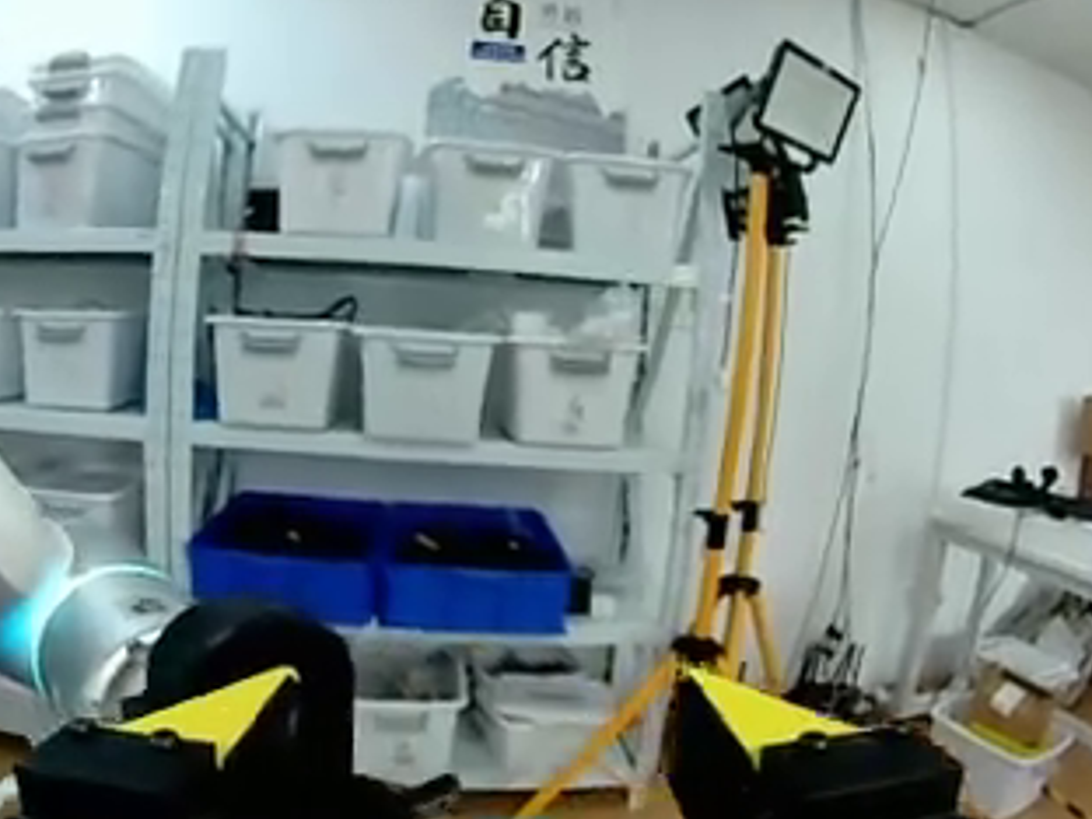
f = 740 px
- Rotate the picture 90 degrees clockwise: which edge, bottom or top, is the rack located at (194, 243) now closer to?
A: top
B: bottom
- A
- For a narrow frame that holds only half the photo, right or left, which half should go in so the part of the rack located at (194, 243) is included?
A: left
B: right
- A
